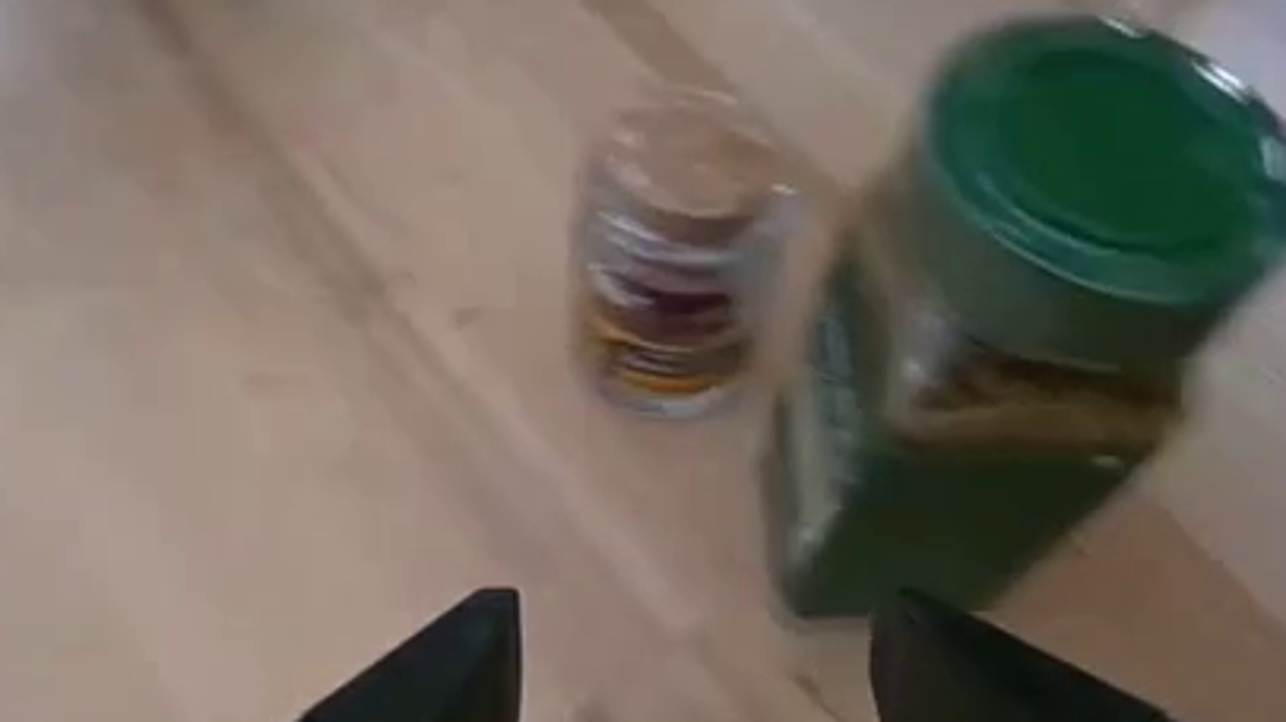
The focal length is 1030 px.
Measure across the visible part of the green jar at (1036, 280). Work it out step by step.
Real span ~ 10.9 cm
Endpoints: (822, 616), (1186, 48)
Span in pixels = sqrt((1186 - 822)**2 + (616 - 48)**2) = 675 px
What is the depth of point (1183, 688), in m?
0.199
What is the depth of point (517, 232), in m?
0.242
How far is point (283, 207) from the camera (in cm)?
24.2
